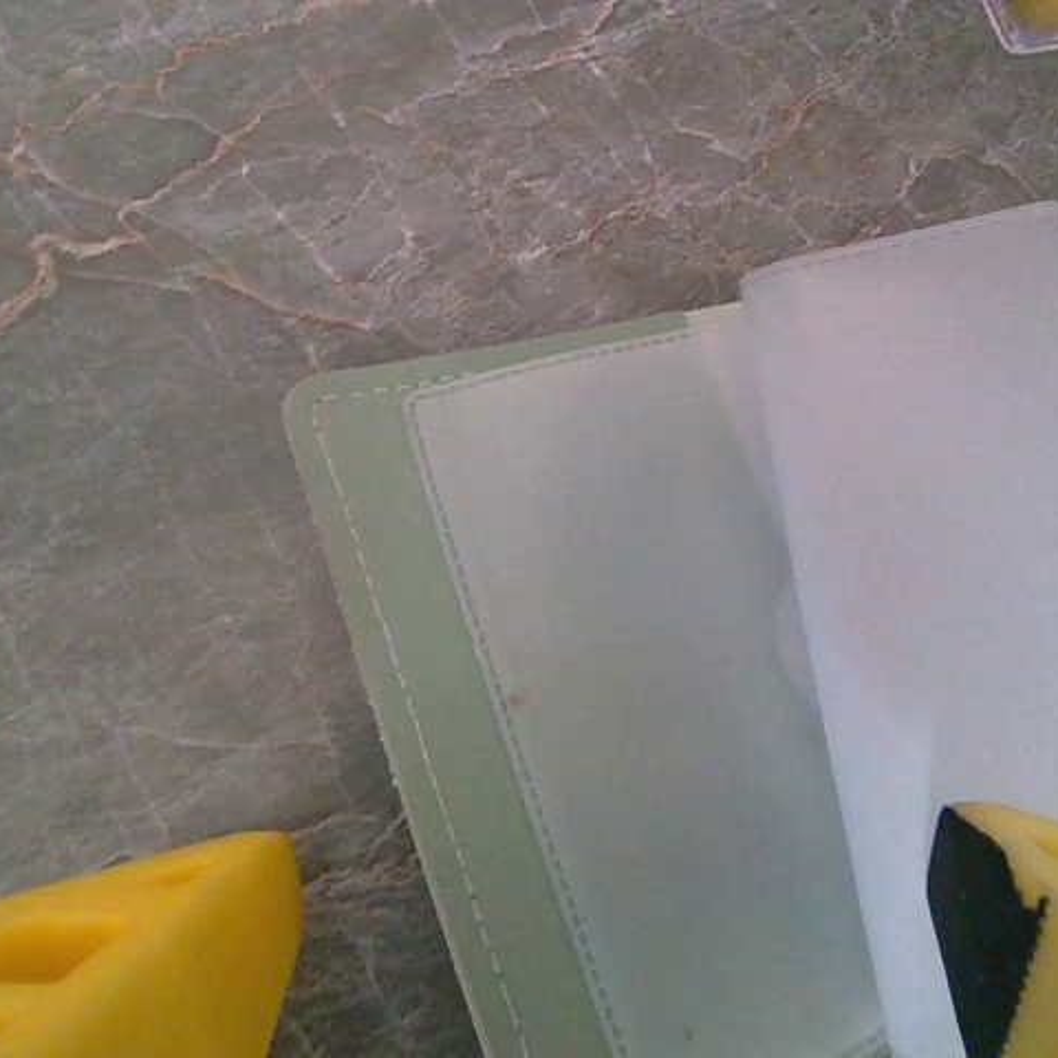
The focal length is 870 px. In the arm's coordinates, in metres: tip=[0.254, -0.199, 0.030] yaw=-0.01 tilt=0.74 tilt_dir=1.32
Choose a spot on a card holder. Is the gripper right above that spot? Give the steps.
Card holder: pixel (569, 730)
Where the gripper would land: (585, 839)
Error right in the image ≈ -0.002 m
Error up in the image ≈ 0.014 m
Image right, in the arm's axes = (cos(yaw), sin(yaw)) = (cos(-0.01), sin(-0.01)) = (1.000, -0.010)
Image up, in the arm's axes = (-sin(yaw), cos(yaw)) = (0.010, 1.000)
Move = error right * image right + error up * image up = -0.002 * (1.000, -0.010) + 0.014 * (0.010, 1.000) = (-0.002, 0.014) m
New position = tip + move = (0.254, -0.199) + (-0.002, 0.014) = (0.252, -0.185) m
Distance to move = sqrt((-0.002)^2 + 0.014^2) = 0.014 m
Lined up (within 0.02 m)? 0.014 < 0.02, so yes
